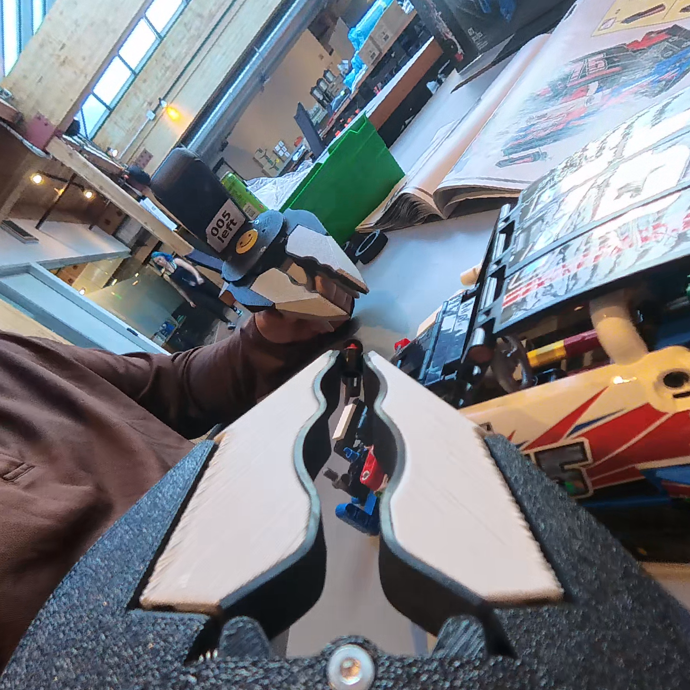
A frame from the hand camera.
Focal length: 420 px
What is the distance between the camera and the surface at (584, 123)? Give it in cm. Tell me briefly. The surface at (584, 123) is at a depth of 30.8 cm.
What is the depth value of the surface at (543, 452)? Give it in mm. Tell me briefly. Measured from the camera, the surface at (543, 452) is 116 mm away.
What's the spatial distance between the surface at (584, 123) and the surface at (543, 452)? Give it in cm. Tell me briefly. The surface at (584, 123) and the surface at (543, 452) are 28.3 cm apart.
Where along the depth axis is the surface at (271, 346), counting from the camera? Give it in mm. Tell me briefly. The range from the camera to the surface at (271, 346) is 440 mm.
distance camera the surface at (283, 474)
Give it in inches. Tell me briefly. Seen from the camera, the surface at (283, 474) lies at a depth of 3.3 in.
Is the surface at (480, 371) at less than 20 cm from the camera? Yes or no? Yes
